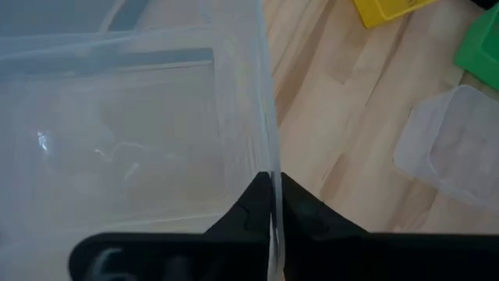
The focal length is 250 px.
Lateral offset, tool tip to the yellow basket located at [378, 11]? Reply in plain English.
It's 18.3 centimeters right.
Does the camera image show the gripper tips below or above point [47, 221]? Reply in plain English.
The gripper tips appear above point [47, 221] in the camera image.
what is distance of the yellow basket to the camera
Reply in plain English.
38.1 centimeters from the camera.
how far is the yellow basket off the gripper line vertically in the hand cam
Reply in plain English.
Roughly 11.4 centimeters up.
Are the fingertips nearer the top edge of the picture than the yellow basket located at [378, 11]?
No.
